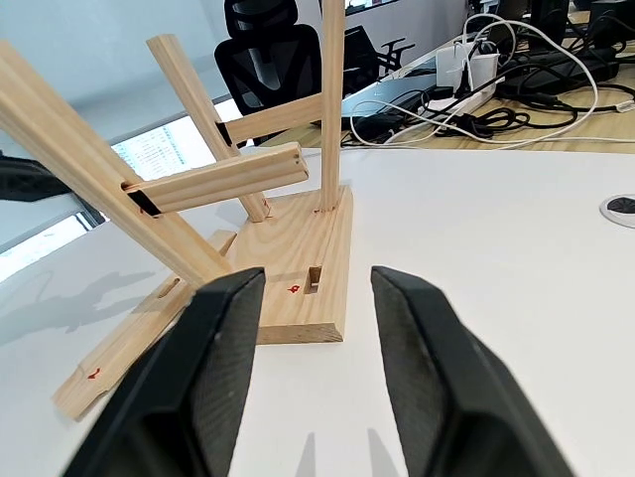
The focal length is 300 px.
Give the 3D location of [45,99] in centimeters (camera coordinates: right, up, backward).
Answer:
(-15.3, 8.8, -16.8)

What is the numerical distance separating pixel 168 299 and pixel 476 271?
0.960 ft

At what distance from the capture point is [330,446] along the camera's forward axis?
18.2cm

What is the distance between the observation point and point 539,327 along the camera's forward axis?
0.682 feet

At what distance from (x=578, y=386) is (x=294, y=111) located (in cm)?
32.0

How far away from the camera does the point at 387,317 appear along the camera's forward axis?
0.275ft

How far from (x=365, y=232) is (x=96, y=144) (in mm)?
256

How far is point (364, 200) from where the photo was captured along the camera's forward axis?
40.8 centimetres

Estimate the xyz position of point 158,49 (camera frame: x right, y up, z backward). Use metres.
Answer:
(-0.156, 0.203, -0.295)

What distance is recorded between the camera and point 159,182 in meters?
0.20

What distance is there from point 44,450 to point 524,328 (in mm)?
369

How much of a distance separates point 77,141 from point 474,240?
32.1cm

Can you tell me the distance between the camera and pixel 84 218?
1.36 m

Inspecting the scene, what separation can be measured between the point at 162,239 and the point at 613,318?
31.7 cm

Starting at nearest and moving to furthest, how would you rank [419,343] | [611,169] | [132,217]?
[419,343] < [132,217] < [611,169]

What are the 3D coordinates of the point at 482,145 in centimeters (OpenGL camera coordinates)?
(25.5, 17.1, -46.6)

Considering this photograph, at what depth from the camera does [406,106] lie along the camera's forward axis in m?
0.65

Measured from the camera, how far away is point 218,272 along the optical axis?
27.2 cm

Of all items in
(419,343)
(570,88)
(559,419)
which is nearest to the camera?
(419,343)

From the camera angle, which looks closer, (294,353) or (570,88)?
(294,353)

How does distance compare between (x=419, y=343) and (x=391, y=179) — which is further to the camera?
(x=391, y=179)

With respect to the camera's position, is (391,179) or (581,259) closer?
(581,259)

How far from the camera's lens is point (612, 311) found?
20.3cm
